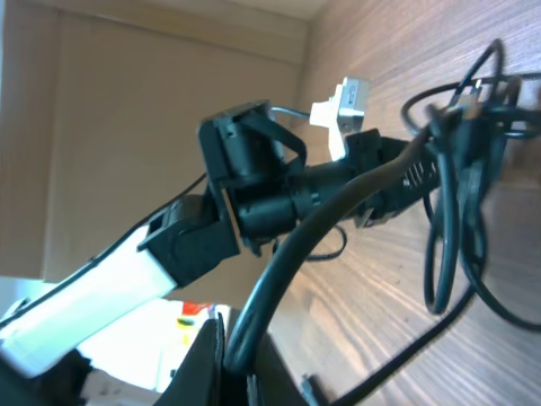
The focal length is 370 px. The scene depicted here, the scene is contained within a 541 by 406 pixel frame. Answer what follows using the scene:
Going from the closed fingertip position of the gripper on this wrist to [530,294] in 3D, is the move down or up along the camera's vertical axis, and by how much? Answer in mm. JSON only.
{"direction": "down", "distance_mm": 35}

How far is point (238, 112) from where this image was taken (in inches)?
11.80

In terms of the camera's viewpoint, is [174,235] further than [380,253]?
No

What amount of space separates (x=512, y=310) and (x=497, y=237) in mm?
60

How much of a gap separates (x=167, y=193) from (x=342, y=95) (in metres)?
0.689

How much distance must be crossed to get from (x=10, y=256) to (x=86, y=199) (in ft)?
0.863

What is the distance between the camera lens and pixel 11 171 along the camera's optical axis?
865mm

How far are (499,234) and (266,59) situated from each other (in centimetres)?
73.3

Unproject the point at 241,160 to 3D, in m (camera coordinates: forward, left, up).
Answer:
(0.311, 0.025, 0.036)

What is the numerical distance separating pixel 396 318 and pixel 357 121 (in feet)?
0.795

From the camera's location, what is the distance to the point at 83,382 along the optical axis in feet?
1.267

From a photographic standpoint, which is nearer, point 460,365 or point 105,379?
point 460,365

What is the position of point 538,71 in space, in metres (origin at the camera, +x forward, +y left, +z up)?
(0.313, -0.213, 0.105)

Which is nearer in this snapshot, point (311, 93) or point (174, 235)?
point (174, 235)

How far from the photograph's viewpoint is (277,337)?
839mm

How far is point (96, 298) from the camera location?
12.77 inches

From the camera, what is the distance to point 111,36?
848 millimetres

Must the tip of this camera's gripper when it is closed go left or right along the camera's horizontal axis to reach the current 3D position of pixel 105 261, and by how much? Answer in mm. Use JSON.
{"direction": "left", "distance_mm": 143}

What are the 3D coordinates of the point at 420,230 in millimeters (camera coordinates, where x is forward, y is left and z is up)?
(421, -165, -31)

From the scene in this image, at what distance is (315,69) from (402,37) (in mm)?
345

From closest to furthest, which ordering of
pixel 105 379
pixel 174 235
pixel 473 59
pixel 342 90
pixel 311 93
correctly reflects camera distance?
pixel 174 235
pixel 342 90
pixel 473 59
pixel 105 379
pixel 311 93

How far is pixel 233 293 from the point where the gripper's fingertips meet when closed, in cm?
91.6

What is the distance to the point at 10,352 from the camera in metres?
0.322

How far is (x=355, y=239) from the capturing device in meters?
0.560

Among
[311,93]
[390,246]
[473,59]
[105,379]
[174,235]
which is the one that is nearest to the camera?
[174,235]

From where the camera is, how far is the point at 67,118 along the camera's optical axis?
34.06 inches

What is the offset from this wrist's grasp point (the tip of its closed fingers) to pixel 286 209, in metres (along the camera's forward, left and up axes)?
(0.229, -0.023, 0.029)
